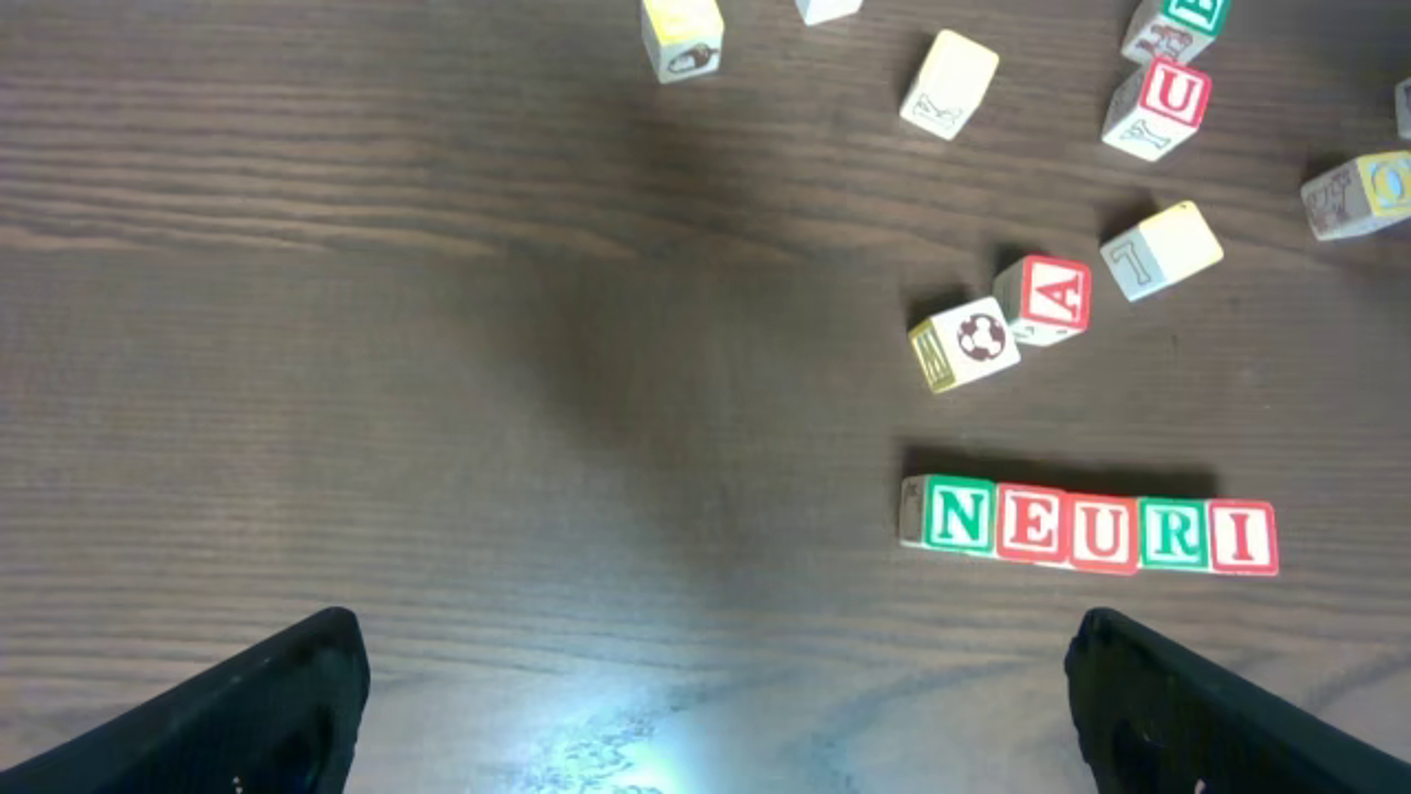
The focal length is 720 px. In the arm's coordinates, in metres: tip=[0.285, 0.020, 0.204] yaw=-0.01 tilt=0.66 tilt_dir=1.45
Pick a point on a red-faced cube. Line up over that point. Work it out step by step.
Red-faced cube: at (1041, 285)
Going straight down, the gripper lands at: (665, 575)
Gap right in the picture ≈ 0.159 m
Gap up in the picture ≈ 0.123 m
Picture right, in the arm's axes = (cos(yaw), sin(yaw)) = (cos(-0.01), sin(-0.01)) = (1.000, -0.010)
Picture up, in the arm's axes = (-sin(yaw), cos(yaw)) = (0.010, 1.000)
Move = gap right × picture right + gap up × picture up = 0.159 × (1.000, -0.010) + 0.123 × (0.010, 1.000) = (0.160, 0.121) m
Target = tip + move = (0.285, 0.020) + (0.160, 0.121) = (0.445, 0.141) m
Length of the move = √(0.160² + 0.121²) = 0.201 m
Lined up before the move (within 0.02 m)? 0.201 ≥ 0.02, so no
